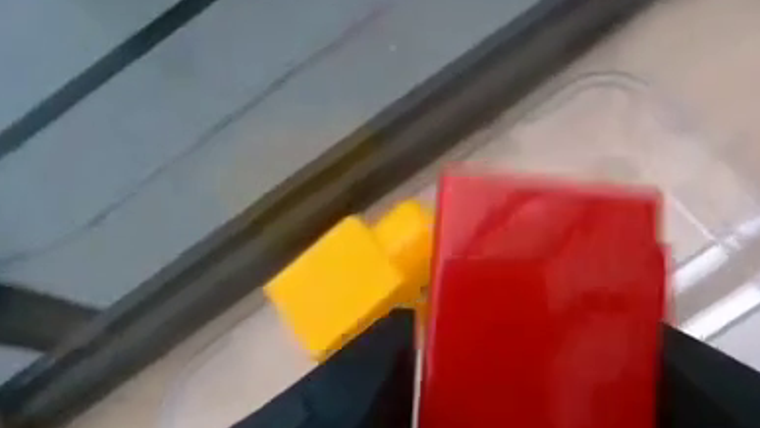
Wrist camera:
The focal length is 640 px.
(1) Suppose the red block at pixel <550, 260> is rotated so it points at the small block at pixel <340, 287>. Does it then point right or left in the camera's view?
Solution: Left.
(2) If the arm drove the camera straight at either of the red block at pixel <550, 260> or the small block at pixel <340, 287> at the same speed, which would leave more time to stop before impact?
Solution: The small block.
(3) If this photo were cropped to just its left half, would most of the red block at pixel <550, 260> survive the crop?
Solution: No.
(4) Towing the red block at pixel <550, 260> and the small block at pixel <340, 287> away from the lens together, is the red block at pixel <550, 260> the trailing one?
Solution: Yes.
